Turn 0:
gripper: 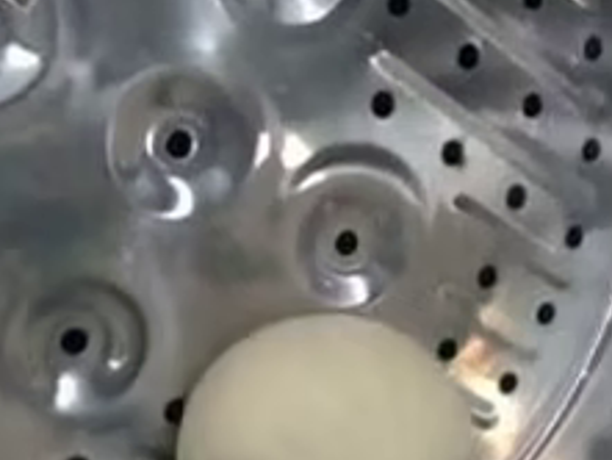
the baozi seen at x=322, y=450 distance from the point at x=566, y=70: 5 in
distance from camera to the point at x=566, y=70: 10 in
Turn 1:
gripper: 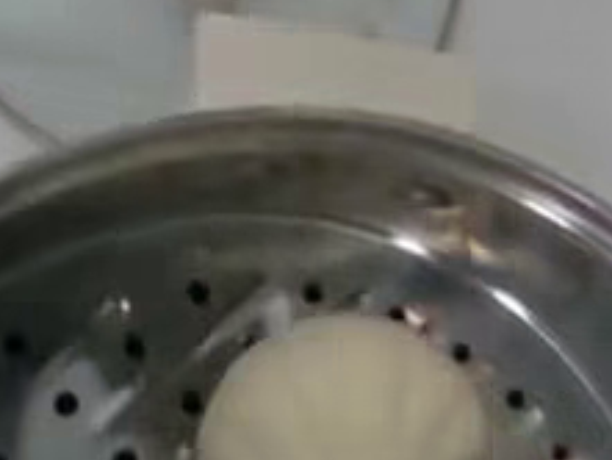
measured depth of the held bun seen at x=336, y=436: 9 in
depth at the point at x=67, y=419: 10 in
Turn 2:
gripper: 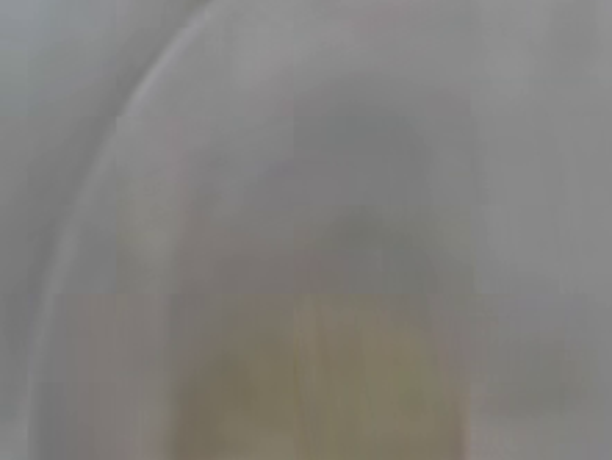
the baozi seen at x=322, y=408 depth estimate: 10 in
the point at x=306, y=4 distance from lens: 9 in
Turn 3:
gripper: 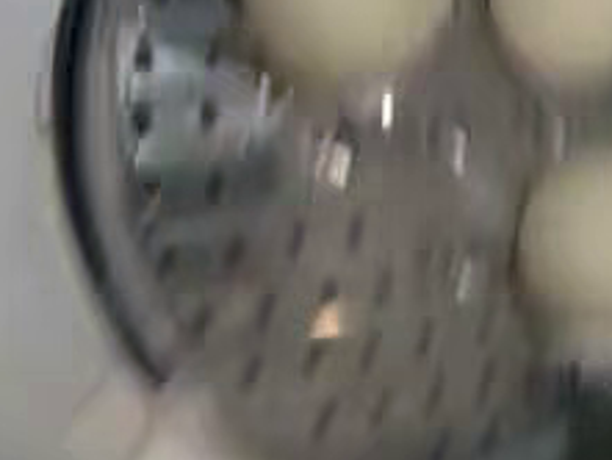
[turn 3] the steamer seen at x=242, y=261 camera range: 13 in
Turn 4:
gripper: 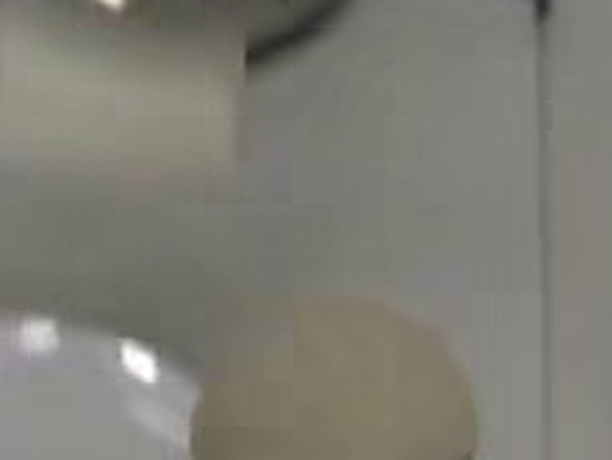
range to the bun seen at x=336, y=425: 9 in
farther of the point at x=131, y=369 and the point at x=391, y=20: the point at x=391, y=20
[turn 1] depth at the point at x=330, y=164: 9 in
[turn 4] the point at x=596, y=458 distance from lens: 21 in
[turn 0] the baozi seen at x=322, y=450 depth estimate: 9 in
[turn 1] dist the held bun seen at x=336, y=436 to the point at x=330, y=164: 3 in
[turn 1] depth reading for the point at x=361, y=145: 9 in
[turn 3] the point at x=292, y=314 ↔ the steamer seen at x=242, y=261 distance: 1 in
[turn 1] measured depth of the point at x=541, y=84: 19 in
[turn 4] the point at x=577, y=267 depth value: 23 in
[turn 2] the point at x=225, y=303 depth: 10 in
